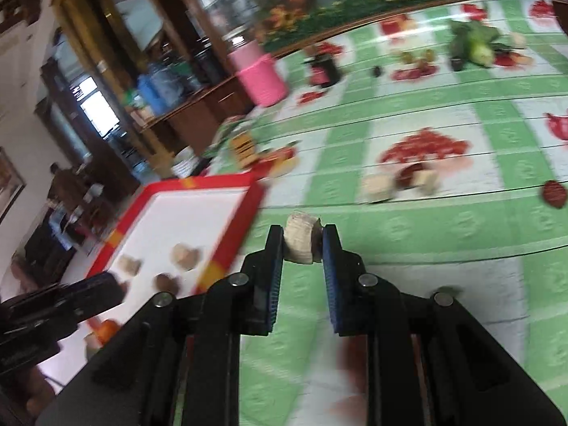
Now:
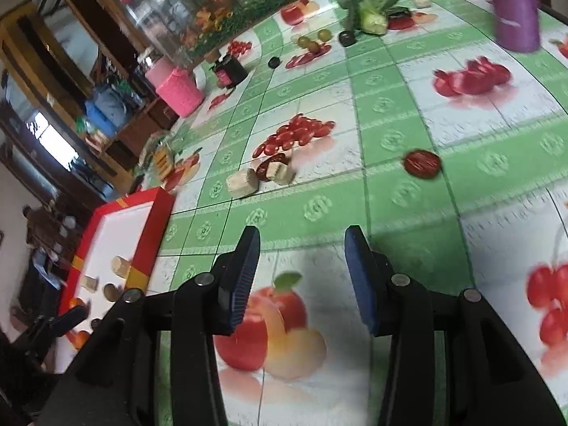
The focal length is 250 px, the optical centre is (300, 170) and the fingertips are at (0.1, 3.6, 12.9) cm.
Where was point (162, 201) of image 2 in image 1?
[254, 190]
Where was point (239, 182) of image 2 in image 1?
[378, 186]
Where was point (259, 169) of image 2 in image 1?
[402, 176]
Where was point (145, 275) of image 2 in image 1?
[221, 273]
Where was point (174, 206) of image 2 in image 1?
[264, 199]
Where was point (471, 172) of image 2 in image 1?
out of view
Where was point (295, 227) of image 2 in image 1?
[447, 240]
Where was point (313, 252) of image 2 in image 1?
[472, 267]
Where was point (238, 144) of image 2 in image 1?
[352, 146]
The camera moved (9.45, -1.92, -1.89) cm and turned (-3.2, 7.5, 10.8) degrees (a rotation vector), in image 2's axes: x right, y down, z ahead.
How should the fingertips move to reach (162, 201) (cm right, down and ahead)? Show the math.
Same point in image 1: (254, 190)
Lens distortion: too large to triangulate
Estimated depth ≈ 28.5 cm
Right of the camera ≈ -17.8 cm
Down from the camera ≈ 4.0 cm
From the fingertips = (right, down, depth) − fingertips = (-17.8, 4.0, 28.5) − (0.1, 3.6, 12.9) = (-17.9, 0.4, 15.6) cm
Would closing now pinch that exact spot? no
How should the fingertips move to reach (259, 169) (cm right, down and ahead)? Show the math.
Same point in image 1: (402, 176)
Lens distortion: small
With the camera's turn undone = (402, 176) rotated by (3.2, -7.5, -10.8) degrees = (364, 147)
Shift in x = 364 − 259 = 105 px
Pixels from centre = 364 − 300 = 64 px
Depth = (focal length × move right − pixels from centre × move ahead) / shift = (250 × 9.45 − 64 × (-1.89)) / 105 = (2362.5 − (-120.96)) / 105 = 2483.46 / 105 = 23.7 cm
Right of the camera = (x − centre x) × depth / focal length = (259 − 300) × 23.7 / 250 = -3.9 cm
Down from the camera = (y − centre y) × depth / focal length = (169 − 170) × 23.7 / 250 = -0.1 cm
From the fingertips = (right, down, depth) − fingertips = (-3.9, -0.1, 23.7) − (0.1, 3.6, 12.9) = (-4.0, -3.7, 10.8) cm
Would closing now pinch that exact spot? no
